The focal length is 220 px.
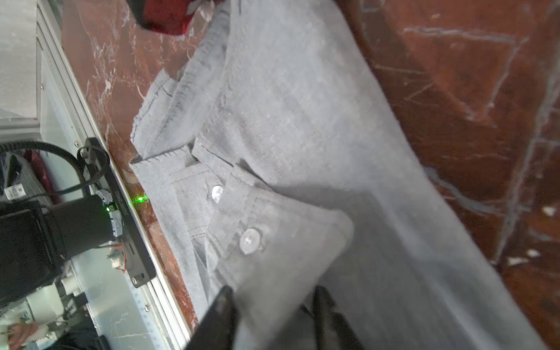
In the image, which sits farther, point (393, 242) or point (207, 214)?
point (207, 214)

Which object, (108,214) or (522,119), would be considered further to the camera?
(108,214)

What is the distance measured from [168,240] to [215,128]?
143 mm

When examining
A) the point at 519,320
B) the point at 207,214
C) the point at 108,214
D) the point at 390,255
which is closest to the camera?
the point at 519,320

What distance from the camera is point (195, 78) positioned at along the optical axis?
0.14m

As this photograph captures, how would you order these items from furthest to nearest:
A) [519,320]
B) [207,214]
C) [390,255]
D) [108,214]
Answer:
[108,214] → [207,214] → [390,255] → [519,320]

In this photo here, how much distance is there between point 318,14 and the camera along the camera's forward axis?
76mm

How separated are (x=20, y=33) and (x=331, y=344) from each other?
56.9 centimetres

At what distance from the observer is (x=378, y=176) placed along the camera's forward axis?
0.284 feet

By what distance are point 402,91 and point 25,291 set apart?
1.105 ft

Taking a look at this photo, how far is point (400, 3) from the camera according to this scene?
0.280ft

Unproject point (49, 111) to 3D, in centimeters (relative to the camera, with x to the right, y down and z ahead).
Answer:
(-44.6, -11.5, 40.4)

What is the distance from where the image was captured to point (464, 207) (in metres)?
0.09

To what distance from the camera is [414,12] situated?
8.4cm

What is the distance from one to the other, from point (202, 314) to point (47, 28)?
44.7 cm

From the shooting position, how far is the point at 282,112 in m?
0.11

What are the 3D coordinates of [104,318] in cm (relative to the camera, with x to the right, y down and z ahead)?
(-44.3, 33.6, 54.3)

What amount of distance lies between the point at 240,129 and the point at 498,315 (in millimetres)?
125

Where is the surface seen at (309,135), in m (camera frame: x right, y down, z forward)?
(0.013, -0.017, 0.101)

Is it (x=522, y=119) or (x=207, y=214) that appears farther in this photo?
(x=207, y=214)

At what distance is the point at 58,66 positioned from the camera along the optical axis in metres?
0.32

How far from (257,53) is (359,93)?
51 millimetres

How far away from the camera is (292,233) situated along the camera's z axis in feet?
0.31
